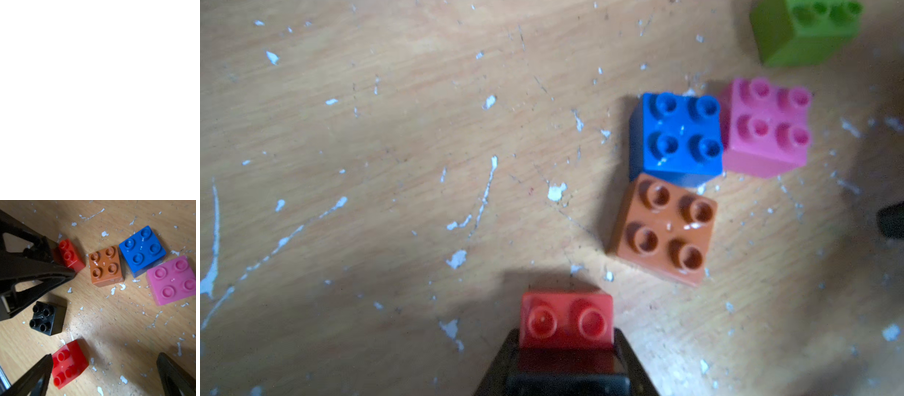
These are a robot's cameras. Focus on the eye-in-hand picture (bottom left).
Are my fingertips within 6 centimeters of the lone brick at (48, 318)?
no
